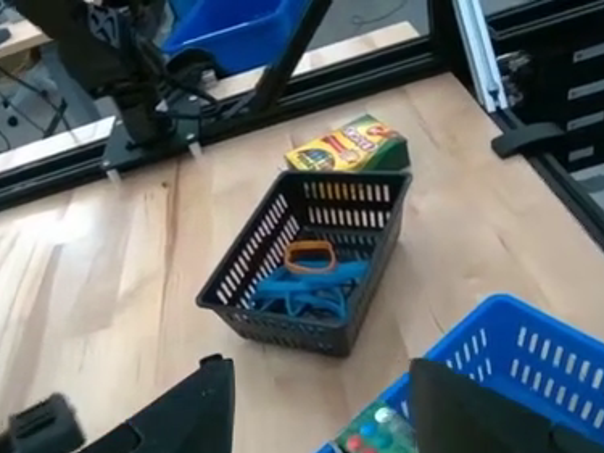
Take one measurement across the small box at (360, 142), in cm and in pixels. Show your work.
Physical size ≈ 9.6 cm
Opposite edges: (308, 142), (406, 142)
Size in pixels = 406 − 308 = 98 px
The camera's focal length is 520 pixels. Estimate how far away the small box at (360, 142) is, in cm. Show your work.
Depth = focal length × physical size / size in pixels = 520 × 9.6 / 98 = 50.9 cm
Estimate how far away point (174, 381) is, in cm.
38.8
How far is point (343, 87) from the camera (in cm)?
60.1
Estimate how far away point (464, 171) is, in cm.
46.3
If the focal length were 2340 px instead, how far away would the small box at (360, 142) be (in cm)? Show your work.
Depth = focal length × physical size / size in pixels = 2340 × 9.6 / 98 = 229.2 cm
